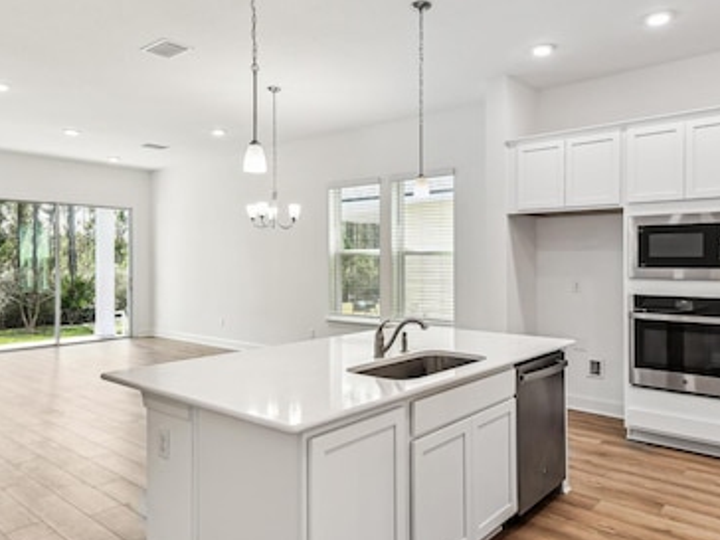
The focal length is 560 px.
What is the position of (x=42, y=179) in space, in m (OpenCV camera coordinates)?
(-4.78, -1.39, 8.84)

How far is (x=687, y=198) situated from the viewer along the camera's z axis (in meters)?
3.87

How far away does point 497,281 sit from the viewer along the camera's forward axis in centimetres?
495

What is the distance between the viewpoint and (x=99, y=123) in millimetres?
6763

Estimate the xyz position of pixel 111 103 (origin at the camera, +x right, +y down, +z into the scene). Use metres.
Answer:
(-2.52, -1.71, 5.92)

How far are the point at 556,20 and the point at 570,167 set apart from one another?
1.21 m

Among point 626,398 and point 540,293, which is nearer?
point 626,398

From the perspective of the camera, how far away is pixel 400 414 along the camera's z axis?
2165mm

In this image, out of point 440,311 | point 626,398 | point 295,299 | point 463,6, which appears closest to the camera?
point 463,6

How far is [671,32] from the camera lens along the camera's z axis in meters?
3.86

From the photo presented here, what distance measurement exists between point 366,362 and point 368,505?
76 centimetres

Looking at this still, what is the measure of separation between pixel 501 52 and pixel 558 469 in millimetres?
3032

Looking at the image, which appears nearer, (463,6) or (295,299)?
(463,6)

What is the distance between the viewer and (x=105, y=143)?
7867mm

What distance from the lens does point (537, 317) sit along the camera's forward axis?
5288 mm

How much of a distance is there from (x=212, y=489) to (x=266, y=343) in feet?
19.9

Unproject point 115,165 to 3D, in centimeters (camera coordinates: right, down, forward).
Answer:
(-401, -174, 957)

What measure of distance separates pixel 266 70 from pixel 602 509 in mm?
4065

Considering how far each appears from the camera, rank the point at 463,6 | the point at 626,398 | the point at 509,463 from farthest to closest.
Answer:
the point at 626,398 → the point at 463,6 → the point at 509,463

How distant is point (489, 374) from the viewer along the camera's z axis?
2.66 metres

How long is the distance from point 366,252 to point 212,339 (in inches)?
138

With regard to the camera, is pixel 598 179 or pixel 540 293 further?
pixel 540 293

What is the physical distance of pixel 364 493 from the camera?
202 centimetres
